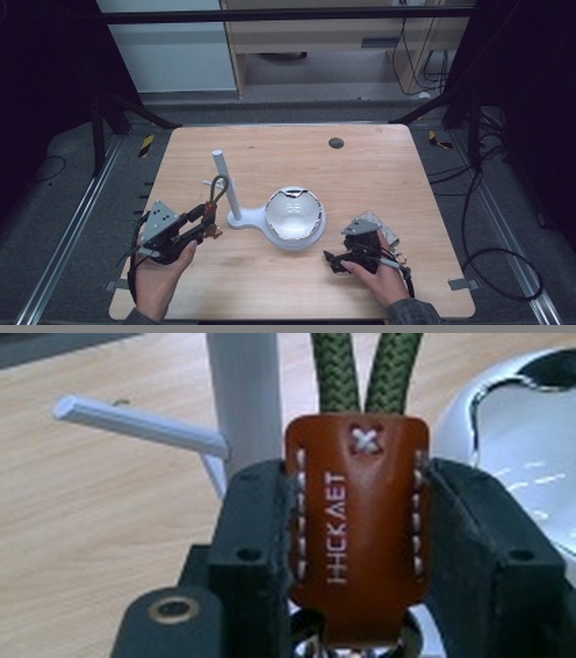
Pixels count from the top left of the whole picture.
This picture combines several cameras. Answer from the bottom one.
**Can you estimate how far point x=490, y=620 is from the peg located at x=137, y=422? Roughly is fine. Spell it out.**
eleven centimetres

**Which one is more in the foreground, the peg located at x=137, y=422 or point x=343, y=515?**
point x=343, y=515

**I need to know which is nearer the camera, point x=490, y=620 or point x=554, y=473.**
point x=490, y=620

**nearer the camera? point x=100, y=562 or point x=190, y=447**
point x=190, y=447

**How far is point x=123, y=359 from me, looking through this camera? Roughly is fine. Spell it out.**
fifty-one centimetres

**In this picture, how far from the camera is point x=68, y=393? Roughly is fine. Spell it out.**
forty-seven centimetres

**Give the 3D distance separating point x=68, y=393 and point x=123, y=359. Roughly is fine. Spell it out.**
six centimetres

